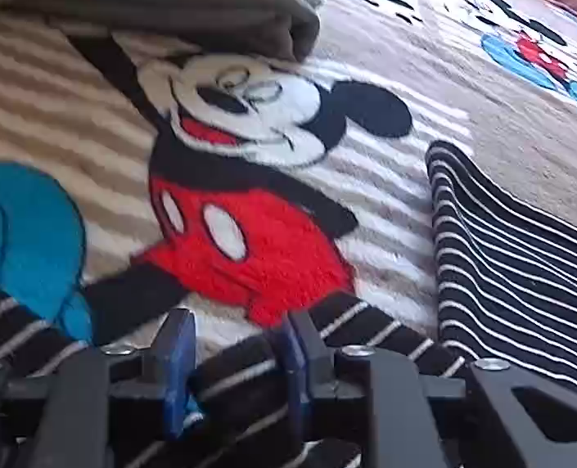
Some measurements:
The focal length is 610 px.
Work out how far the surface at [266, 215] is from the surface at [310, 146]. In centimetres, please. Roughly is fine.
6
What is the distance between the camera and the surface at [266, 215], in centimetres? Roughly is fine.
25
Of the two, the surface at [204, 110] and the surface at [196, 463], which one is farther back?
surface at [204, 110]
